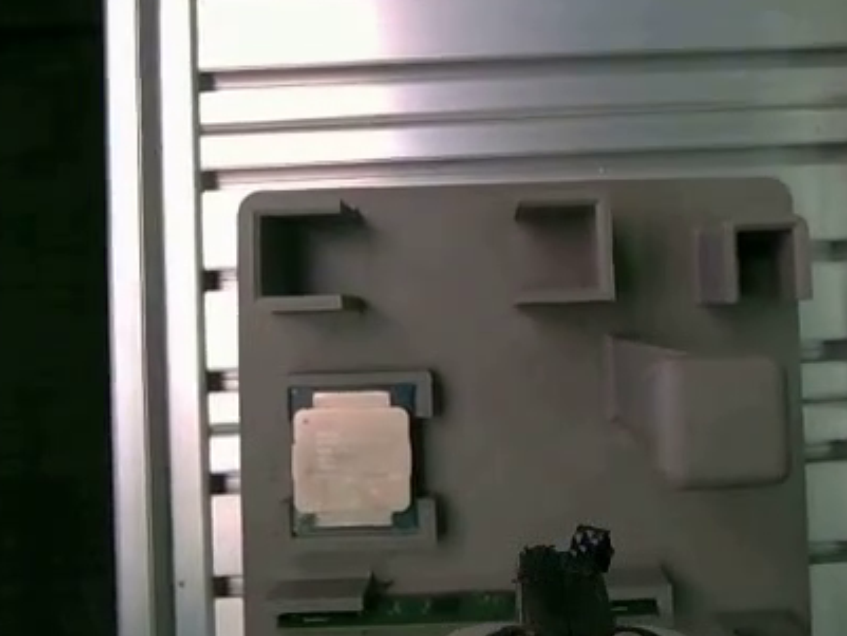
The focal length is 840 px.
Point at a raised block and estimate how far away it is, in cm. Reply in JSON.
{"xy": [708, 410], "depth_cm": 18.6}
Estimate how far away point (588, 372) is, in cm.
32.5
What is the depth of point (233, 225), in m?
0.333
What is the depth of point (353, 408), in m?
0.309
